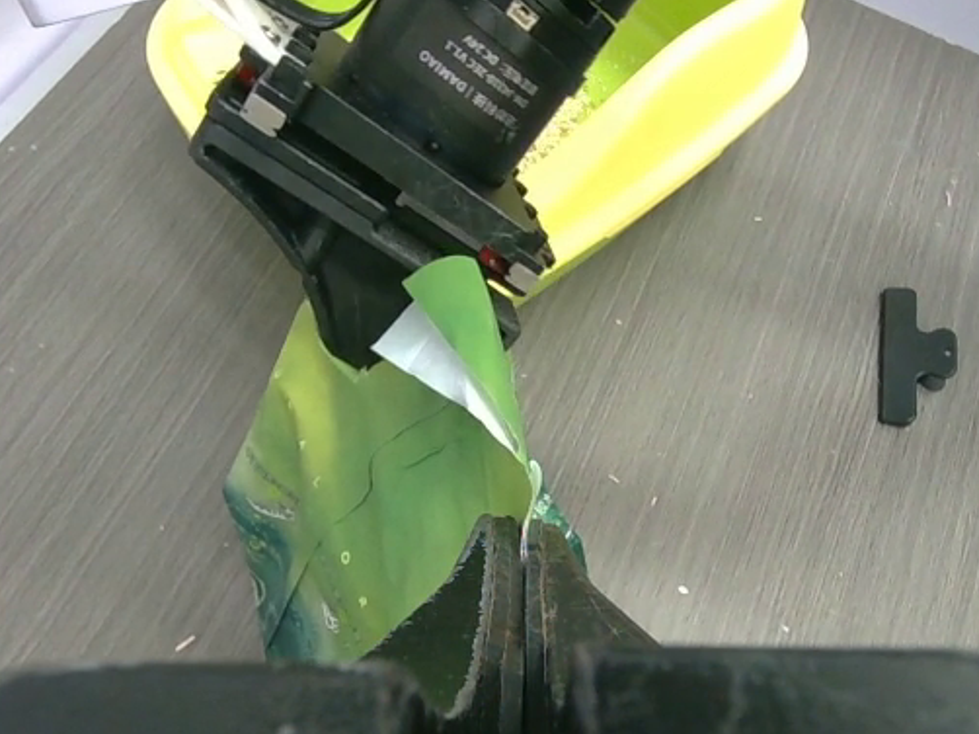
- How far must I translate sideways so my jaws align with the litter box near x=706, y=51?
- Measured left/right from the fingertips, the litter box sits 9.3 cm right.
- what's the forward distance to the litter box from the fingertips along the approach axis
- The approach-axis offset between the TCP and the litter box is 32.1 cm.
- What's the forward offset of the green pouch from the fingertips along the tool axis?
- Along the tool axis, the green pouch sits beyond the tool tip by 5.1 cm.
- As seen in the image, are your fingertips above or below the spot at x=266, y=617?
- In the image, the fingertips are above the spot at x=266, y=617.
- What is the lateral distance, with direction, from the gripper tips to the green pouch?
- The left/right displacement of the green pouch relative to the tool tip is 4.7 cm left.
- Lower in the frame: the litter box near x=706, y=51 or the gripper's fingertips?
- The gripper's fingertips are lower in the frame.
